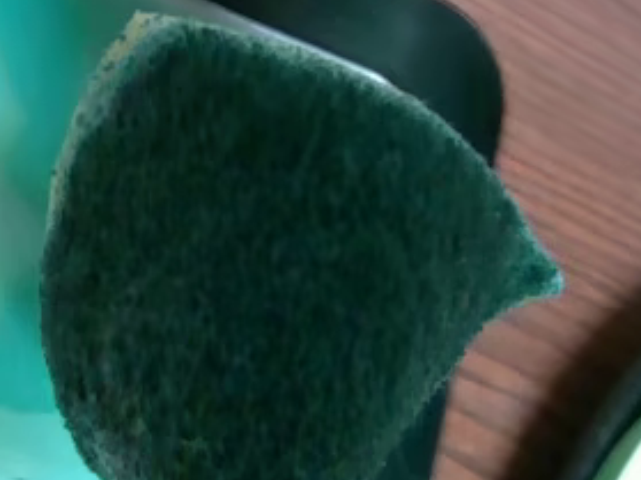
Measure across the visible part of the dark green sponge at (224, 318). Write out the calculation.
True size ≈ 4.4 cm
Opposite edges: (52, 190), (395, 445)
Apparent size = √((395 - 52)² + (445 - 190)²) = 427 px
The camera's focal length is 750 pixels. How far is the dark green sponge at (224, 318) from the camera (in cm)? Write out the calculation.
Depth = focal length × true size / apparent size = 750 × 4.4 / 427 = 7.7 cm
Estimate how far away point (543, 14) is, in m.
0.252
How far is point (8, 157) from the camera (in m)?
0.186
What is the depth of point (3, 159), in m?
0.186
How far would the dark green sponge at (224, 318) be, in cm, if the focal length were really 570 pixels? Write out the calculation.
Depth = focal length × true size / apparent size = 570 × 4.4 / 427 = 5.9 cm
